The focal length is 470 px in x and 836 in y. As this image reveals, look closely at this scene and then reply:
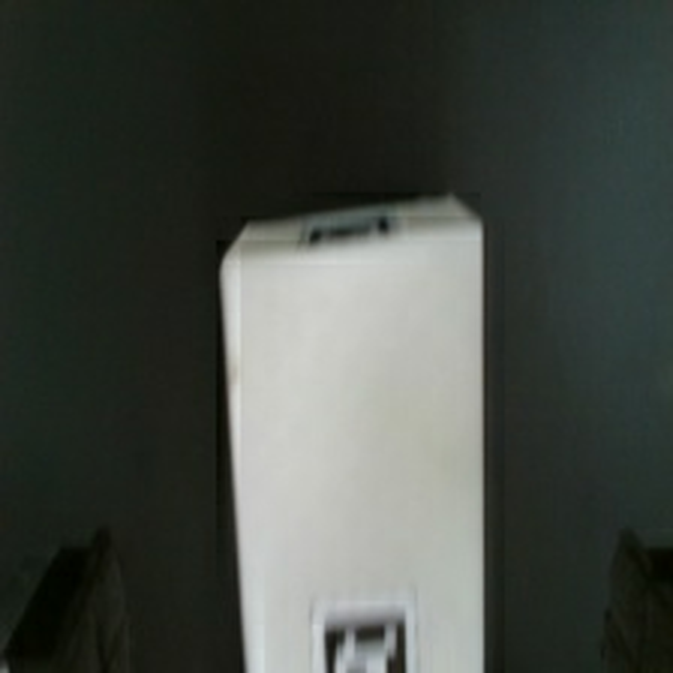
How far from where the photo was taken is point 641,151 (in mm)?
130

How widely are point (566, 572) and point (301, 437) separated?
0.09 m

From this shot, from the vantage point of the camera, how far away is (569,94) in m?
0.13

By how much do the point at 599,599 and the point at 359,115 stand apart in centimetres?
11.1

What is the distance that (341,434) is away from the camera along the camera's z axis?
11.0 centimetres

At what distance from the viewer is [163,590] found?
148mm

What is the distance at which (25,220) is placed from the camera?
0.441 ft

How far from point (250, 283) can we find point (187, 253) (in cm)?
3.8

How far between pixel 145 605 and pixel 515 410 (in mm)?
118

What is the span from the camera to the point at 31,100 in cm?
13.0

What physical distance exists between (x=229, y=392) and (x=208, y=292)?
0.03 m

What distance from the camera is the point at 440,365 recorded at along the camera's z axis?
4.27 inches

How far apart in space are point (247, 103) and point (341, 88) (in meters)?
0.03

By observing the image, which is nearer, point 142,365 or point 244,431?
point 244,431

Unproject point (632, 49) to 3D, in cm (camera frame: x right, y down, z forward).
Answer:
(7.8, -4.2, 12.7)

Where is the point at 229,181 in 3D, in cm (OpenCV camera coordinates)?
(-3.1, -2.3, 13.2)

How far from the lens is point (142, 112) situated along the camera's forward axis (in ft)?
0.43

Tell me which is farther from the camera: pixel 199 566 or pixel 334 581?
pixel 199 566

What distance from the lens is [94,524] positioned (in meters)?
0.15

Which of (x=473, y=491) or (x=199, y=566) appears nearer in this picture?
(x=473, y=491)

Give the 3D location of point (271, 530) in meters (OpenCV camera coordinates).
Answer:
(-0.016, 0.026, 0.112)
